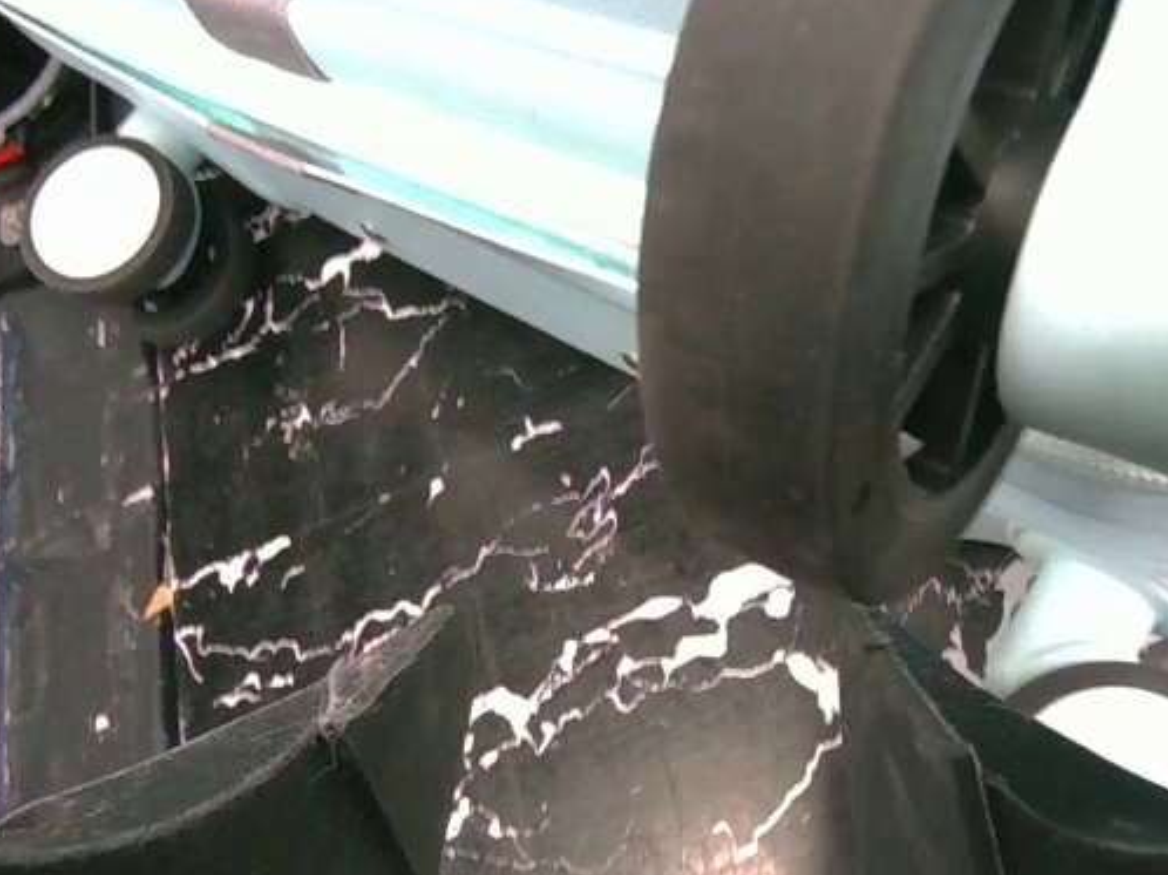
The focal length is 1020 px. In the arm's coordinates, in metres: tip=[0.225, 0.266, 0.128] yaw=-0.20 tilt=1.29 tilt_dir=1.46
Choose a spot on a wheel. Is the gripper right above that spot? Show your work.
Wheel: at (885, 59)
Going straight down, the gripper lands at: (803, 752)
Error right in the picture: about 0.046 m
Error up in the picture: about 0.008 m
Picture right, in the arm's axes = (cos(yaw), sin(yaw)) = (cos(-0.20), sin(-0.20)) = (0.980, -0.199)
Picture up, in the arm's axes = (-sin(yaw), cos(yaw)) = (0.199, 0.980)
Move = error right * picture right + error up * picture up = 0.046 * (0.980, -0.199) + 0.008 * (0.199, 0.980) = (0.047, -0.001) m
New position = tip + move = (0.225, 0.266) + (0.047, -0.001) = (0.272, 0.265) m
Distance to move = sqrt(0.047^2 + (-0.001)^2) = 0.047 m
Lined up (within 0.02 m)? 0.047 >= 0.02, so no
